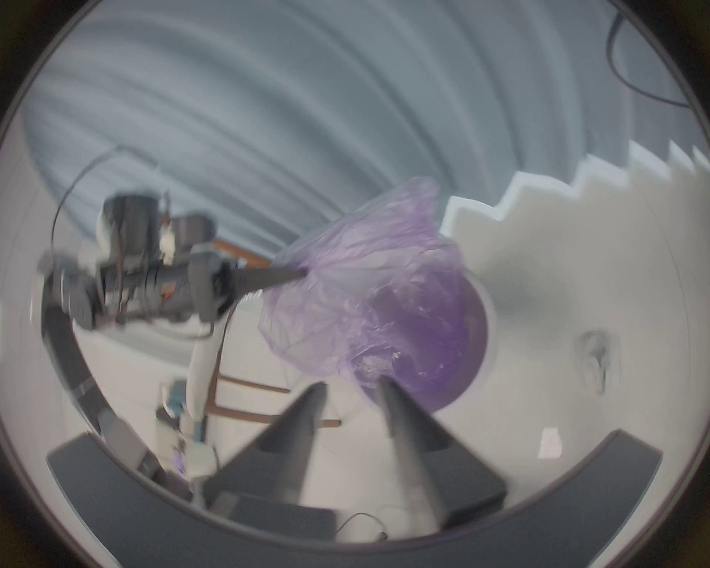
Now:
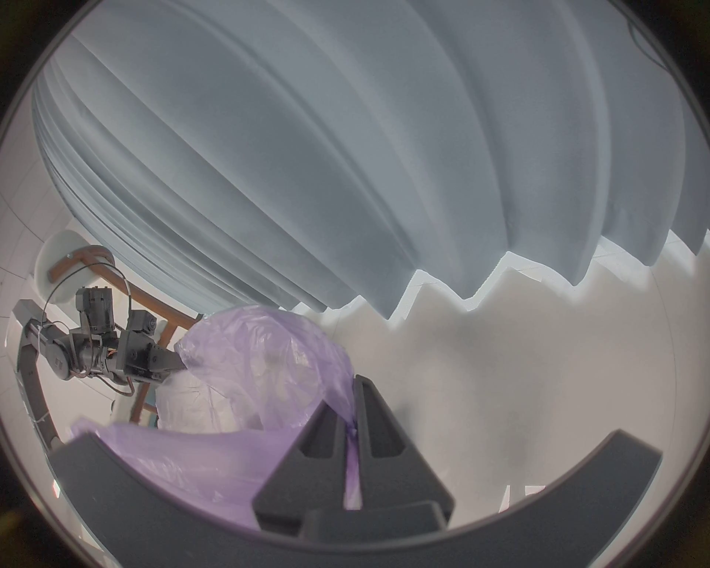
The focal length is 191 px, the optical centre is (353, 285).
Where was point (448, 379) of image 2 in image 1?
[498, 263]
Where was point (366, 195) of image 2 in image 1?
[419, 133]
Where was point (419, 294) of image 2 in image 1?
[460, 213]
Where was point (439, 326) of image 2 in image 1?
[482, 230]
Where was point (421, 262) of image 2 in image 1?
[458, 186]
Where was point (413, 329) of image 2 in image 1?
[461, 237]
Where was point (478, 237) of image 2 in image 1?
[500, 155]
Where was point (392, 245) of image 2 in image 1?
[439, 171]
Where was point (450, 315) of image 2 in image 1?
[488, 221]
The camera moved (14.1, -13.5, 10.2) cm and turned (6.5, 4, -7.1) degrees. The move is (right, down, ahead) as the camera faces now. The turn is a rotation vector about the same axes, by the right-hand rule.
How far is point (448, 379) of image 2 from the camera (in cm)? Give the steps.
Same point in image 1: (498, 263)
Lens distortion: too large to triangulate
Depth by eye ≈ 29.8 cm
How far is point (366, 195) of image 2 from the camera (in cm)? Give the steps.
Same point in image 1: (419, 133)
Lens distortion: too large to triangulate
Depth by eye ≈ 29.4 cm
